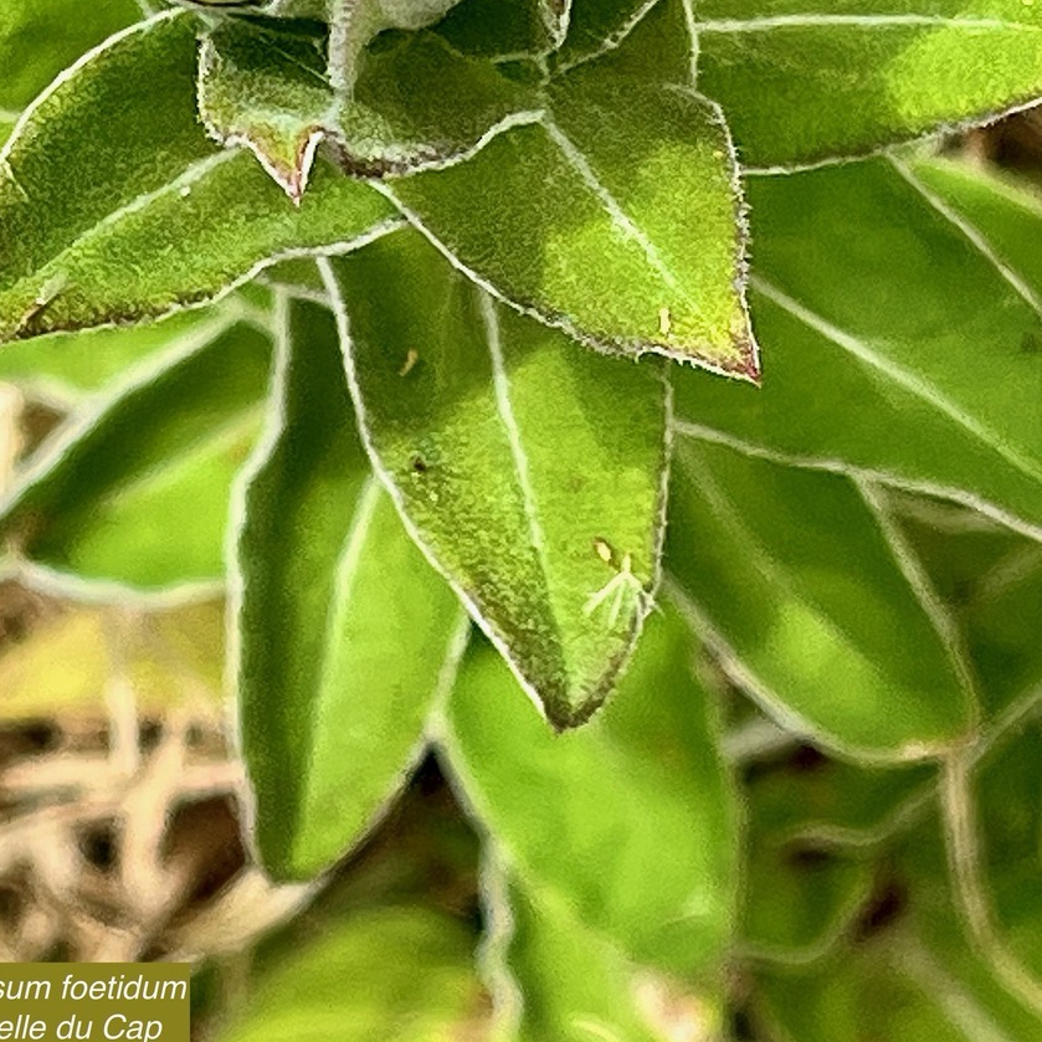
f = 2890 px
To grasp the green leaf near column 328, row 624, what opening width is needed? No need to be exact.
around 2 cm
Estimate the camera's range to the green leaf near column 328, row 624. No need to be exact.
around 26 cm
